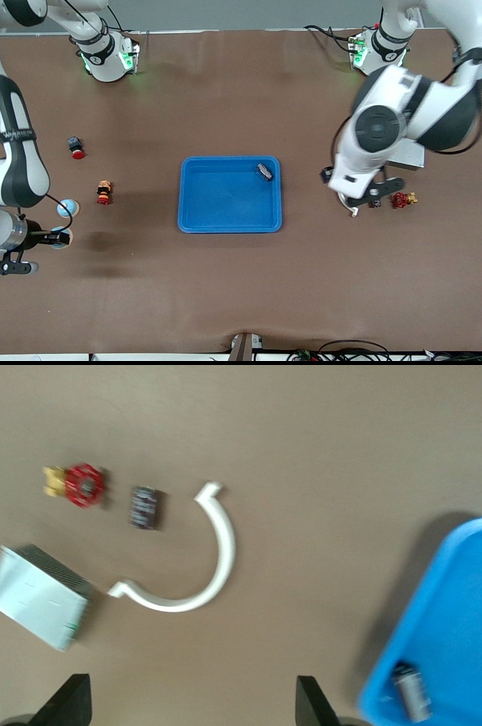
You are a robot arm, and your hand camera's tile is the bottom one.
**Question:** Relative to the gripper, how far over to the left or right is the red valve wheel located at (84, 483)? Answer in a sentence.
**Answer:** Centering the tool tip on the red valve wheel located at (84, 483) calls for a sideways translation of 144 mm to the left.

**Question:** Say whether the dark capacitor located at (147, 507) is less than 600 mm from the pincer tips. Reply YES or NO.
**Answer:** YES

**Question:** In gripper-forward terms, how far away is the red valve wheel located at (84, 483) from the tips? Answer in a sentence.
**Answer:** Ignoring sideways offset, the red valve wheel located at (84, 483) is ahead of the fingertips along the gripper's pointing direction by 257 mm.

